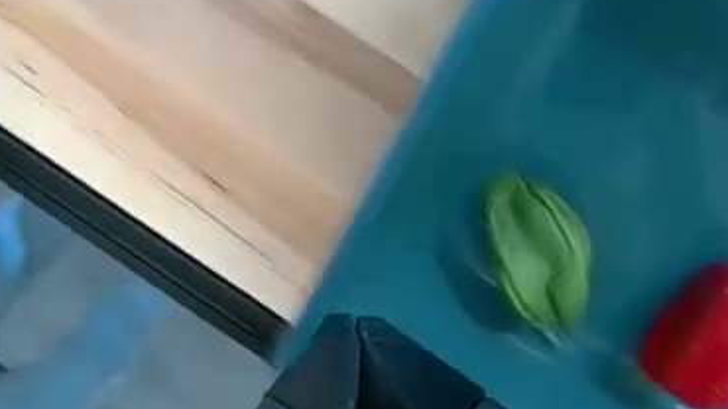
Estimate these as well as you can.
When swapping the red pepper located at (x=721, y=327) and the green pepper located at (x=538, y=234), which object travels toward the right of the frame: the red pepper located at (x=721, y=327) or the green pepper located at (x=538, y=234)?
the green pepper
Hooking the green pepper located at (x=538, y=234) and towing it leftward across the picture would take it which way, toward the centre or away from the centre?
toward the centre
